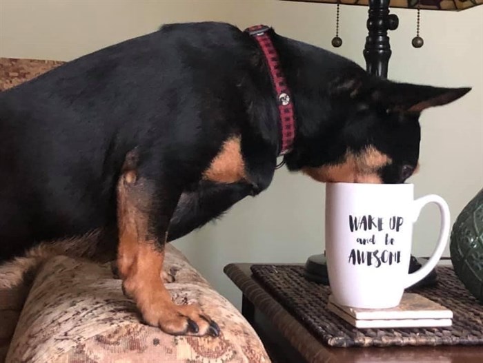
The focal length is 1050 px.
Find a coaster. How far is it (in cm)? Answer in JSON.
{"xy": [397, 315], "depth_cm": 101.2}
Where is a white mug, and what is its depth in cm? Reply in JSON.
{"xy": [375, 242], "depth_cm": 101.1}
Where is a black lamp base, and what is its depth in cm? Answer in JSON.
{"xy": [321, 273], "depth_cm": 120.6}
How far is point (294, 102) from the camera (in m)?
1.043
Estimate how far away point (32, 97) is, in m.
1.000
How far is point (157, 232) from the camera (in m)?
0.974
